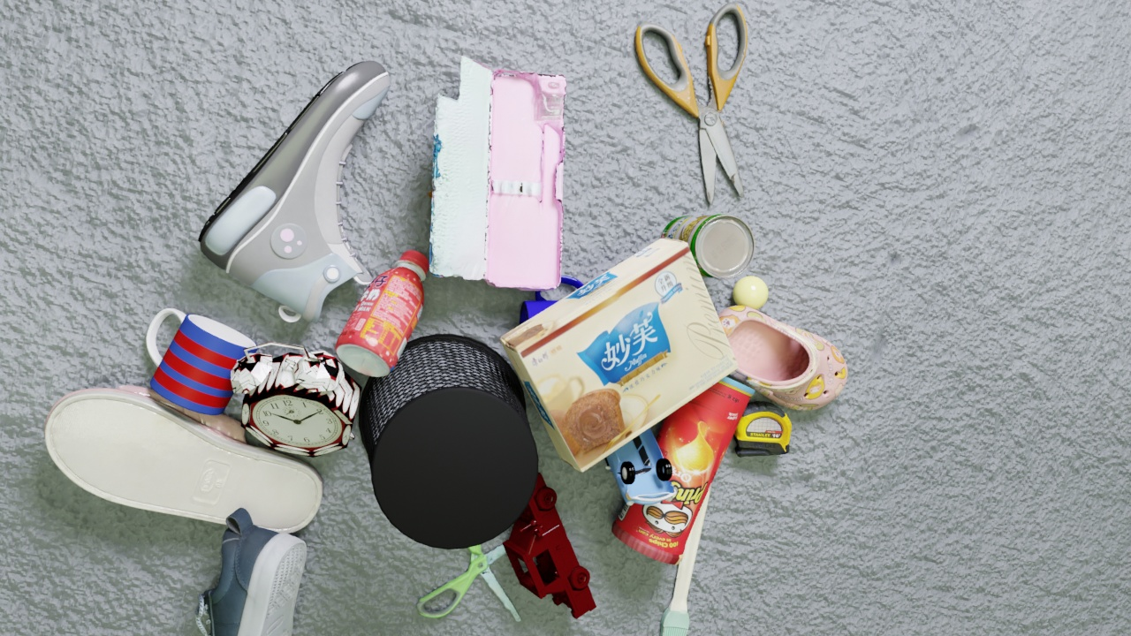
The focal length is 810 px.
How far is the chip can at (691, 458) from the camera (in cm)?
91.9
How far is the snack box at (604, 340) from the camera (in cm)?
82.2
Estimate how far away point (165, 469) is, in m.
0.802
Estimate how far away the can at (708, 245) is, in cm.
87.6
